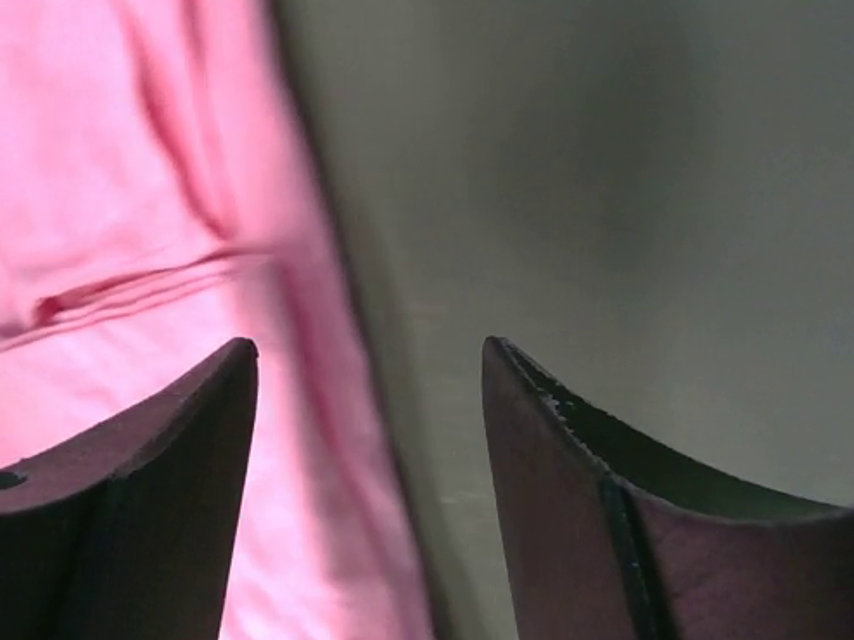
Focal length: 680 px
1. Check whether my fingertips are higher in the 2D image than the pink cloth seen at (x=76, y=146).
no
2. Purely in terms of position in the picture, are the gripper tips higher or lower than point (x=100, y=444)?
higher
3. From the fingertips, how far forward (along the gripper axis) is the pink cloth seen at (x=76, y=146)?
0.095 m
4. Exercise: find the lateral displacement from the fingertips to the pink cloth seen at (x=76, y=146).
left by 0.100 m
